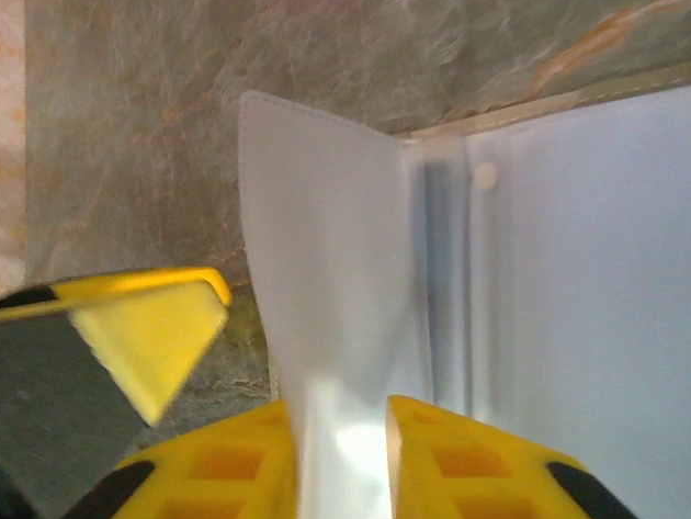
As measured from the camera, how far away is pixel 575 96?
92 millimetres

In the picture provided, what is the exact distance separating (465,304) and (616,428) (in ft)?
0.13

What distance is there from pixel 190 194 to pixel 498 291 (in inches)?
6.36

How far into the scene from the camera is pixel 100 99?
0.29 metres

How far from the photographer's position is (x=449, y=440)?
0.07 metres

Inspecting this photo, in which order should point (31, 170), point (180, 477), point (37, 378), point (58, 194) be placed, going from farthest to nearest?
point (31, 170), point (58, 194), point (37, 378), point (180, 477)

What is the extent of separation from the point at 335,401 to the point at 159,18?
8.79 inches

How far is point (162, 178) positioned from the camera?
0.23 meters

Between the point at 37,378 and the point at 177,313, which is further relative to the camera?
the point at 177,313

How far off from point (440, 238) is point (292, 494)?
0.07 m

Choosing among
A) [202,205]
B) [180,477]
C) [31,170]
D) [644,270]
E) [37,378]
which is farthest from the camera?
[31,170]

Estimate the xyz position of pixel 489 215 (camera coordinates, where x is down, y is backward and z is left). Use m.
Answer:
(-0.010, -0.101, -0.034)

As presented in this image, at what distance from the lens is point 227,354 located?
0.19 meters

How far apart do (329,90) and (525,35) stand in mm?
65

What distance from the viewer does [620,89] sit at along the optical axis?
0.09 metres

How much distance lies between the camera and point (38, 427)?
103 millimetres

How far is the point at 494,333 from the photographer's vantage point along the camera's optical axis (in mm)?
99

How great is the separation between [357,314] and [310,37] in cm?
9.8

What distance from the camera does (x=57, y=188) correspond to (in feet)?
1.20

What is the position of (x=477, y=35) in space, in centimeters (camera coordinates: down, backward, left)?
(-5.7, -10.7, -3.3)

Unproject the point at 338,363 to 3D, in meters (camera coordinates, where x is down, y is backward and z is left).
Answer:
(0.029, -0.121, 0.002)

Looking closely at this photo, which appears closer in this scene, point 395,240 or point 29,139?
point 395,240

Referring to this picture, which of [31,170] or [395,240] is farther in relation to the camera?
[31,170]
